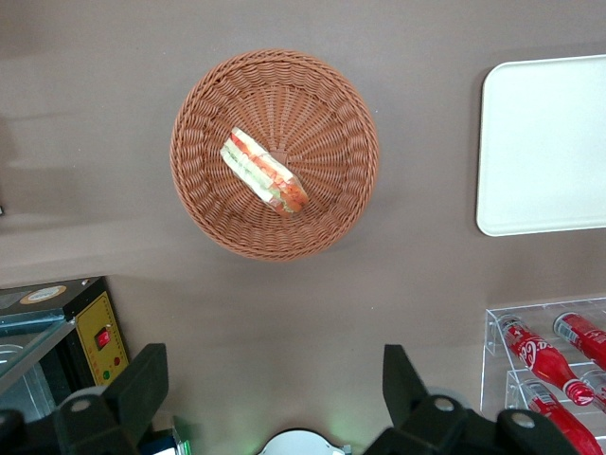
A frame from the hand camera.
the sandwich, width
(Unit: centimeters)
4.9
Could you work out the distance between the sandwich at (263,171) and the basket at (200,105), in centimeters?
14.0
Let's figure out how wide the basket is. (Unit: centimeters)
29.2
